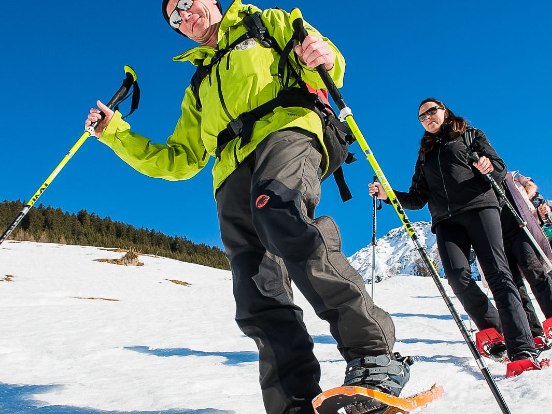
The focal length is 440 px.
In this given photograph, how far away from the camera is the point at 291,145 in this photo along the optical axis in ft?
6.53

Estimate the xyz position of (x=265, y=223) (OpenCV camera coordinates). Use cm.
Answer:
(-5, 7, 182)

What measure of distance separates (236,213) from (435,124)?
2.53m

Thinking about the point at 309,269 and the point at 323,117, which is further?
the point at 323,117

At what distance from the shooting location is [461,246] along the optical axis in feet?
11.7

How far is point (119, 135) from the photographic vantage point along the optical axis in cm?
280

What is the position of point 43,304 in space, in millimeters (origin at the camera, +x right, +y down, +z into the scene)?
(-4818, 2017, 9065)

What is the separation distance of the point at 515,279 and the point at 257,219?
10.9 feet

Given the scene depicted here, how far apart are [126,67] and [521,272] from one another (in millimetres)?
3828

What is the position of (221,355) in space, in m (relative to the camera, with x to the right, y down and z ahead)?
(-0.52, 1.41, 4.19)

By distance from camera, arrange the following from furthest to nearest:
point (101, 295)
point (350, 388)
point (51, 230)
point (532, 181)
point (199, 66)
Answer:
point (51, 230), point (101, 295), point (532, 181), point (199, 66), point (350, 388)

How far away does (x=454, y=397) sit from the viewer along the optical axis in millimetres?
2133

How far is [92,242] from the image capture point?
4428 centimetres

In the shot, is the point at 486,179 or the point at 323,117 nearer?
the point at 323,117

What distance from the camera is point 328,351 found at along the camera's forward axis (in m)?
4.20

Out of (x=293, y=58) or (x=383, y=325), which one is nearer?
(x=383, y=325)

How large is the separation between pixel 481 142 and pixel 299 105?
2.33 metres

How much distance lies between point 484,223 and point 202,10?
2.56 m

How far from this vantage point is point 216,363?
12.2 feet

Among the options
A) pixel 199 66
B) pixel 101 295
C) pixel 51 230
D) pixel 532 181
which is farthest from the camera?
pixel 51 230

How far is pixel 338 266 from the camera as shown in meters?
1.79

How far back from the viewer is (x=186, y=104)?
2.89 metres

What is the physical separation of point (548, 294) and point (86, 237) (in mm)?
48729
